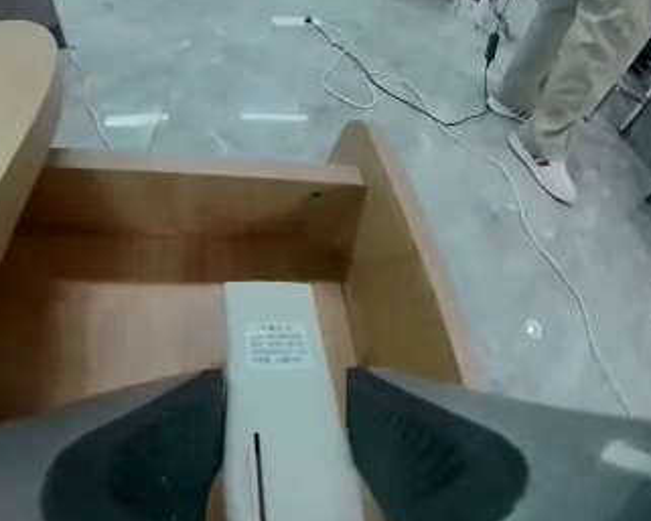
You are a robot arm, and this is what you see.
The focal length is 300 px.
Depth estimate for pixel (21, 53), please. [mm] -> 93 mm
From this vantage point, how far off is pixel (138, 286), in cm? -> 15.9 cm
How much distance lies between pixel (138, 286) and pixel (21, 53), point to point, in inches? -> 6.1 in
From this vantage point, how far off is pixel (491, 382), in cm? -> 54.9 cm
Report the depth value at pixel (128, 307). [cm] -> 15.2 cm
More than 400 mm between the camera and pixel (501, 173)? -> yes
